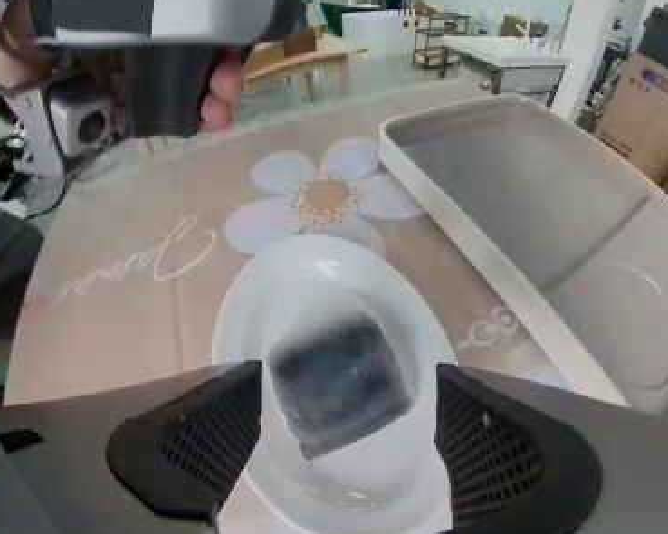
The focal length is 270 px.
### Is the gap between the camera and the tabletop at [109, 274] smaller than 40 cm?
Yes.

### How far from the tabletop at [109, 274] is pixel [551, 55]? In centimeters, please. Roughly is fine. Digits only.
190

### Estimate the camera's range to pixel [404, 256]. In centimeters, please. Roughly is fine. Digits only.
20

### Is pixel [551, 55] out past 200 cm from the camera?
No.

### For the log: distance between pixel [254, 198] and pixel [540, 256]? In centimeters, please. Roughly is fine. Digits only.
25

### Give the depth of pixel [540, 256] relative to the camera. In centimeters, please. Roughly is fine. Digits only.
18

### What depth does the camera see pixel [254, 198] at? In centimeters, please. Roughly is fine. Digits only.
24

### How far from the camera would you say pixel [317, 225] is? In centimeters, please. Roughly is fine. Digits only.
22

